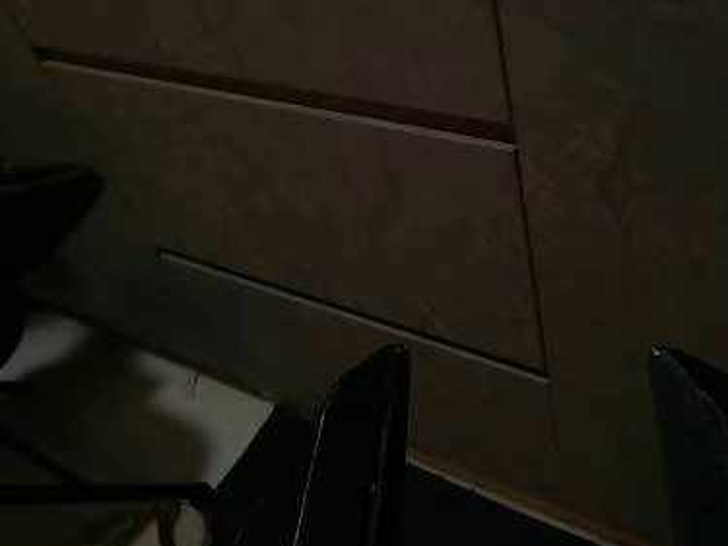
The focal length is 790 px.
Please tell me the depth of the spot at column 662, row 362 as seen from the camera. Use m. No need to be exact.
Its depth is about 0.10 m.
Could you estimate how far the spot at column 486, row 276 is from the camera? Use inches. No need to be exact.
Approximately 24 in.
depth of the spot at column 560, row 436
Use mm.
I'd estimate 714 mm.
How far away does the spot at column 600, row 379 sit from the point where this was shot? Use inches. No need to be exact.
The depth is 24 in.
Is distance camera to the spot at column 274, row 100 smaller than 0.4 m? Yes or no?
No
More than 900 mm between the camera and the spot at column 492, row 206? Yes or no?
No
